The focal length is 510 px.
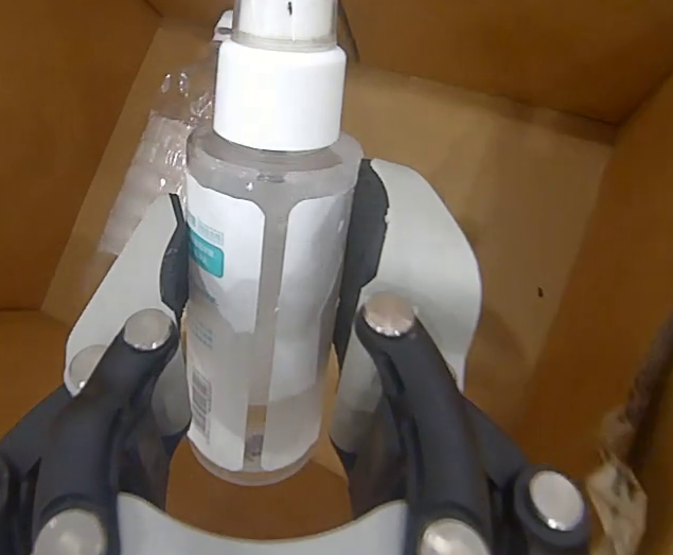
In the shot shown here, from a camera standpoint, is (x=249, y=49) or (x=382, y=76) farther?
(x=382, y=76)

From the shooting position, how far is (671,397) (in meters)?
0.136

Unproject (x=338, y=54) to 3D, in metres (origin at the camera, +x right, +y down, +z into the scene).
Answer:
(0.000, -0.042, 0.094)

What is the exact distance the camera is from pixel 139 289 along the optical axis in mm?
94

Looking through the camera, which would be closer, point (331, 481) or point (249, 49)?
point (249, 49)

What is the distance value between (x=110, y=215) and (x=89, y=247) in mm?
25

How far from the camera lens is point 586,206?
0.880 feet

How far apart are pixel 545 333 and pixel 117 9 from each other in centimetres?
30.2

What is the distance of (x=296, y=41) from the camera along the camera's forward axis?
3.49 inches

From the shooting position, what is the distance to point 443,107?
283 millimetres

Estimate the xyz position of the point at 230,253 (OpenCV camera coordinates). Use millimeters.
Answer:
(-23, -4, 101)

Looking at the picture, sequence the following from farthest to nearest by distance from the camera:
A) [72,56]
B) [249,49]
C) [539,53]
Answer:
[72,56], [539,53], [249,49]

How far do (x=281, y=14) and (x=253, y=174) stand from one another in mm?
30

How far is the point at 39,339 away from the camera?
0.278 meters

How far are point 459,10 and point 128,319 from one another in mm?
189

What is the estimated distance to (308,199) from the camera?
97 mm

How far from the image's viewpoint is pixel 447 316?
0.094 m

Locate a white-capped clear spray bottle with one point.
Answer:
(277, 91)
